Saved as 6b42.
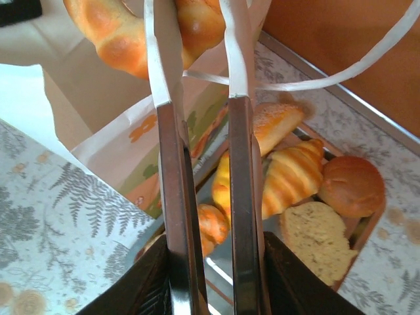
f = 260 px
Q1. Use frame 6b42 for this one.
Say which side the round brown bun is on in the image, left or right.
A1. right

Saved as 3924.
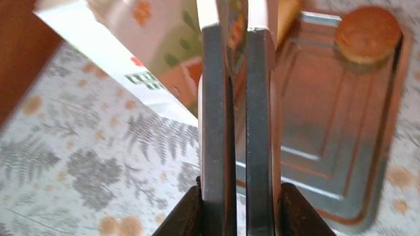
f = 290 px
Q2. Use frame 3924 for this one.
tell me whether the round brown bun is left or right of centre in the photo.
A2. right

